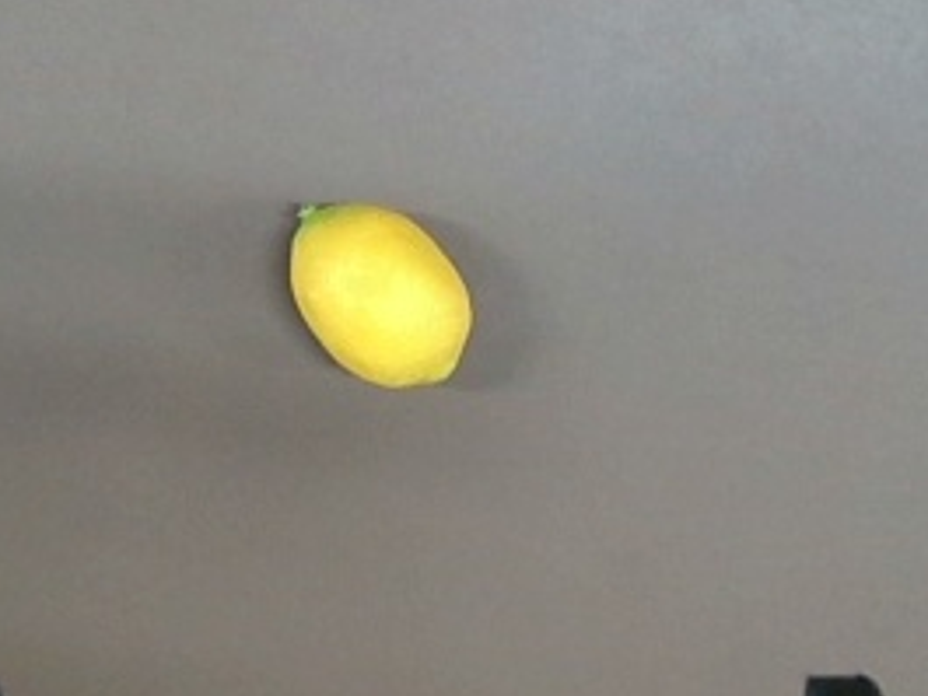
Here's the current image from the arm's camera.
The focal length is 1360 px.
Looking through the camera, the lemon is about 55.6 cm away.
Side to side, the width of the lemon is about 7.2 cm.
